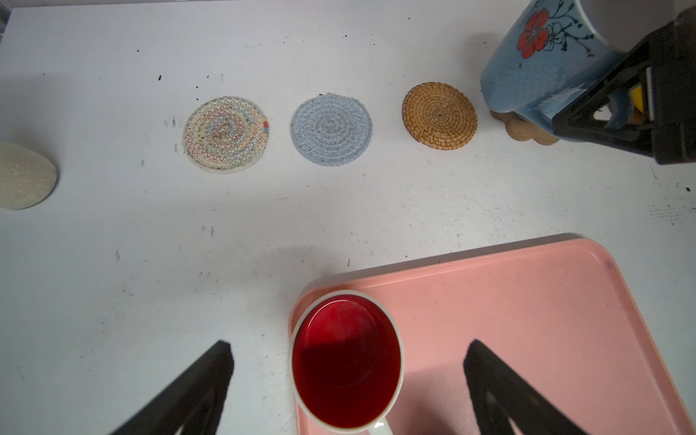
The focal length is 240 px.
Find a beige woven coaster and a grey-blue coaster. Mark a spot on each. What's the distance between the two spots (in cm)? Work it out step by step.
Beige woven coaster: at (440, 121), depth ~ 34.3 cm
Grey-blue coaster: at (332, 123), depth ~ 32.7 cm
Difference in the image plane ~ 15.2 cm
Depth difference = 34.3 - 32.7 = 1.6 cm
Straight-line distance = sqrt(difference in the image plane**2 + depth difference**2) = sqrt(15.2**2 + 1.6**2) = 15.3 cm
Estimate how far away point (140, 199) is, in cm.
28.3
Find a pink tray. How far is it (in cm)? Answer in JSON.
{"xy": [542, 301], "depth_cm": 27.8}
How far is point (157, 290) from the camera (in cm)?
25.5
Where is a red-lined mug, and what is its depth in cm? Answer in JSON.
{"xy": [346, 345], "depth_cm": 24.4}
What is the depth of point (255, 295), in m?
0.261
